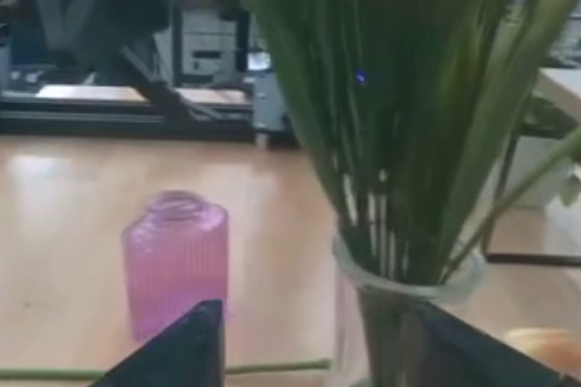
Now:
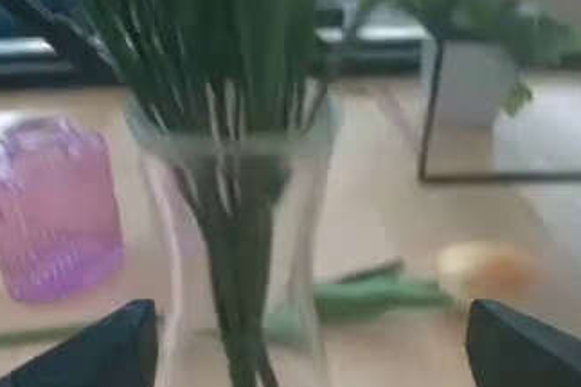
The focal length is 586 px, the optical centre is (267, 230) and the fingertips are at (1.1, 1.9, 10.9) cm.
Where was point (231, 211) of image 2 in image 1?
[392, 323]
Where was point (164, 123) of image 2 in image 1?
[354, 257]
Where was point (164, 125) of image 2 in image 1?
[354, 259]
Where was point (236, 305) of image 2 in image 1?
out of view
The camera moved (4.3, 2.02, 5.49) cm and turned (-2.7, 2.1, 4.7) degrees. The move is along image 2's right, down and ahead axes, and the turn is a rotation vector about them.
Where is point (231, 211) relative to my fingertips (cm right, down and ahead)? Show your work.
Match in image 1: (392, 323)
Lens distortion: small
Corrected for the turn = (392, 323) rotated by (2.7, -2.1, -4.7) degrees = (375, 285)
Shift in x = 375 − 231 = 144 px
Pixels from centre = 375 − 267 = 108 px
Depth = (focal length × move right − pixels from centre × move ahead) ÷ shift = (586 × 4.3 − 108 × 5.49) ÷ 144 = (2519.8 − 592.92) ÷ 144 = 1926.88 ÷ 144 = 13.4 cm
Right of the camera = (x − centre x) × depth ÷ focal length = (231 − 267) × 13.4 ÷ 586 = -0.8 cm
Down from the camera = (y − centre y) × depth ÷ focal length = (211 − 230) × 13.4 ÷ 586 = -0.4 cm
Offset = (right, down, depth) − fingertips = (-0.8, -0.4, 13.4) − (1.1, 1.9, 10.9) = (-1.9, -2.3, 2.5) cm
Between the fingers? no
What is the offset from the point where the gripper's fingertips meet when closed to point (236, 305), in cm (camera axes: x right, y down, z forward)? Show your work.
Match in image 1: out of view, so can't triangulate
Estimated depth ≈ 13.6 cm
Right of the camera = (x − centre x) × depth ÷ focal length = (236 − 267) × 13.6 ÷ 586 = -0.7 cm
Down from the camera = (y − centre y) × depth ÷ focal length = (305 − 230) × 13.6 ÷ 586 = 1.7 cm
Offset = (right, down, depth) − fingertips = (-0.7, 1.7, 13.6) − (1.1, 1.9, 10.9) = (-1.8, -0.2, 2.7) cm
Between the fingers? no
